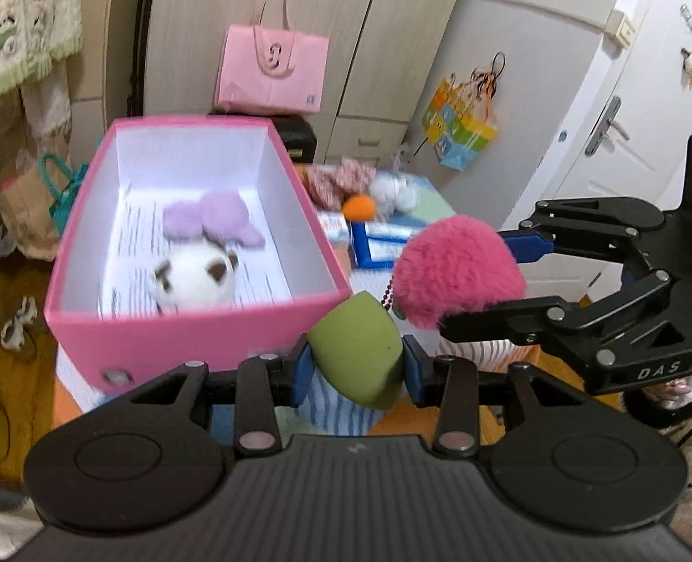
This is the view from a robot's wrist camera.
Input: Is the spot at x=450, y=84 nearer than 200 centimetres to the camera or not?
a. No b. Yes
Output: b
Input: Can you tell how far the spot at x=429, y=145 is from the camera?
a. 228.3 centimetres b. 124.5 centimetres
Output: b
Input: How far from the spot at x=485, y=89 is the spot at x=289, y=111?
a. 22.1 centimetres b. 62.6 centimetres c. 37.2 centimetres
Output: b
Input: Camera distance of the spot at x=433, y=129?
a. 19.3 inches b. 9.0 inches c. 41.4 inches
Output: c
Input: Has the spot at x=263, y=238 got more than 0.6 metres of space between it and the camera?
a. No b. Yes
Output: a
